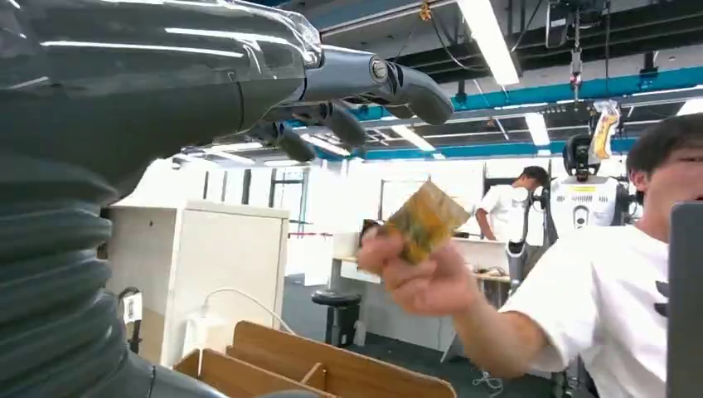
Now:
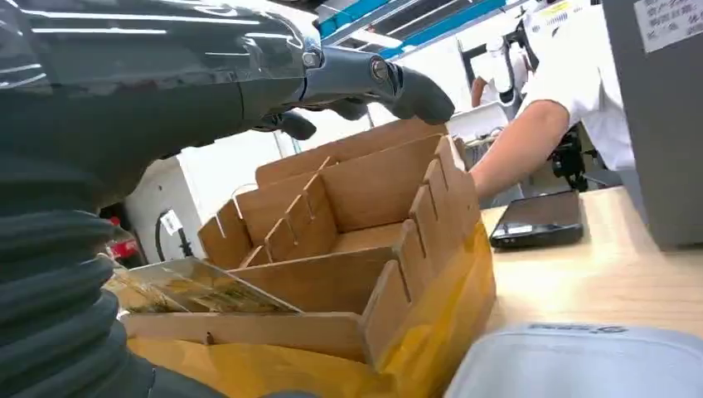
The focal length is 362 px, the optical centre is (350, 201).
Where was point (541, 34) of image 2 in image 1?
[564, 205]
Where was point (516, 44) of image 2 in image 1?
[538, 203]
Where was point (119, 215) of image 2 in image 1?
hidden
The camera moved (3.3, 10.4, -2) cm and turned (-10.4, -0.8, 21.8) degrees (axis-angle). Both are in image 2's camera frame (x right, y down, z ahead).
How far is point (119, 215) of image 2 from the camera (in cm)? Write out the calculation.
In image 1: hidden, so can't triangulate
Depth by eye ≈ 105.2 cm
